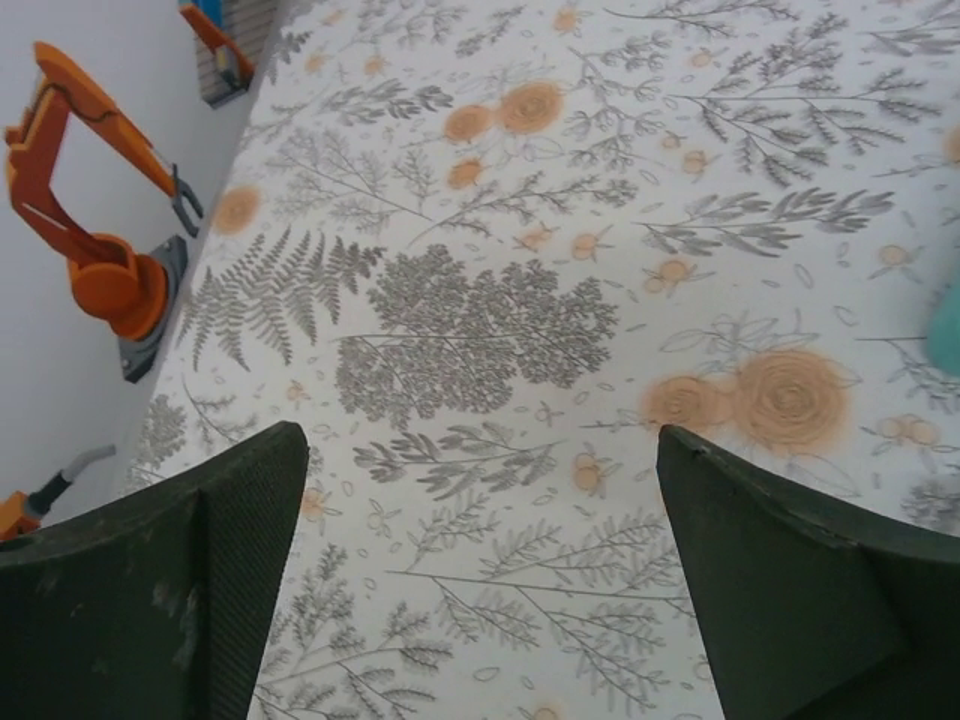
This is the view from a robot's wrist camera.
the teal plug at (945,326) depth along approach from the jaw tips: 8 centimeters
